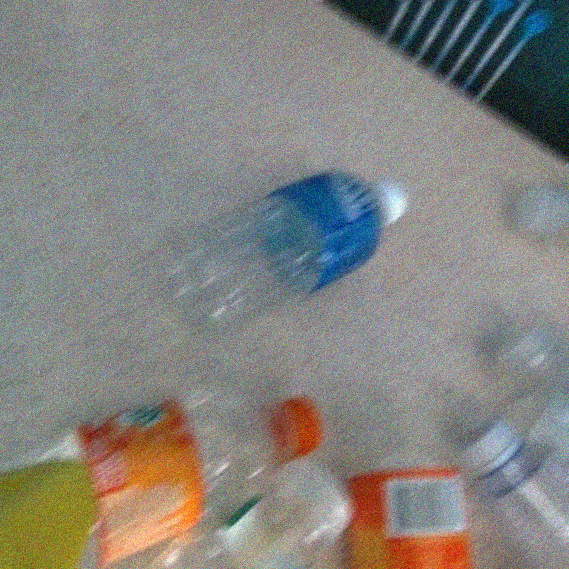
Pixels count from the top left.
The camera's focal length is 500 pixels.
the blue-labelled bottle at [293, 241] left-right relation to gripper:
left
